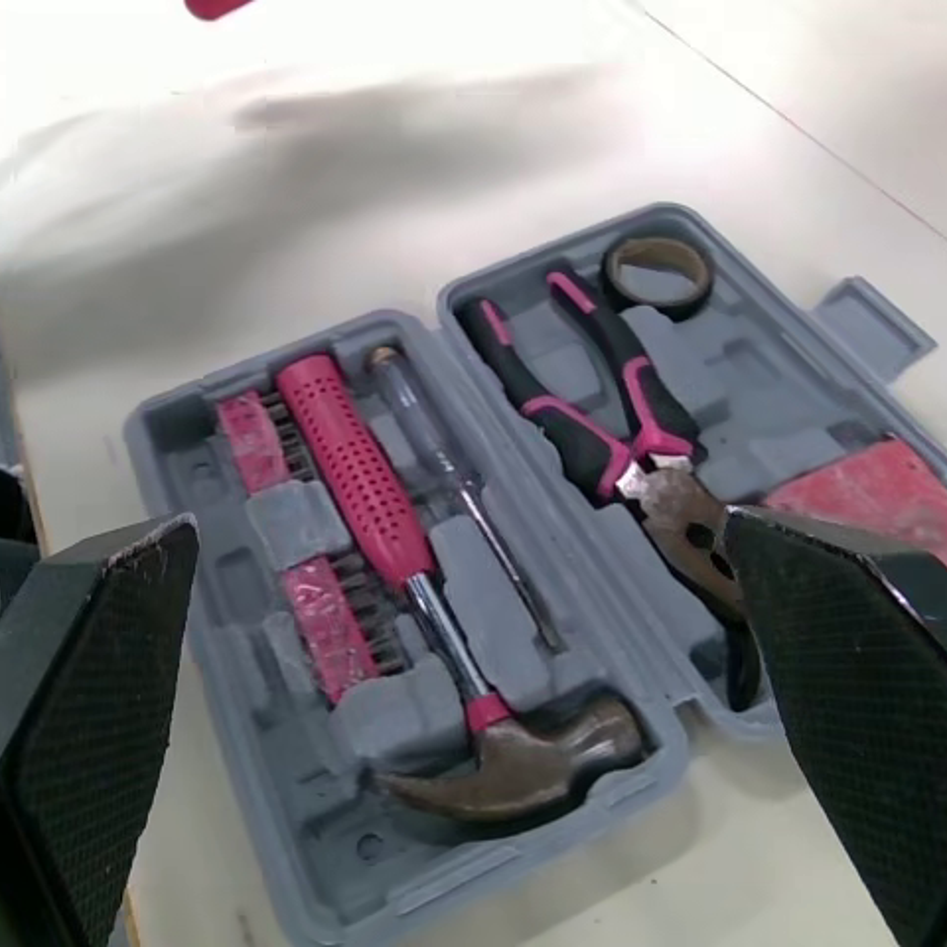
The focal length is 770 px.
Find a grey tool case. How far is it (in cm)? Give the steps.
Position in the image: (780, 383)
Edge pixels: (208, 696), (907, 416)
Apparent size = √((907 − 208)² + (696 − 416)²) = 753 px
Real size ≈ 24.8 cm
Depth = focal length × real size ÷ apparent size = 770 × 24.8 ÷ 753 = 25.4 cm
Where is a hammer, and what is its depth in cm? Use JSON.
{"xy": [531, 770], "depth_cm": 21.0}
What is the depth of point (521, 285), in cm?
31.5
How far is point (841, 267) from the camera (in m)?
0.32
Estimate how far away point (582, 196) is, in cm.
35.8
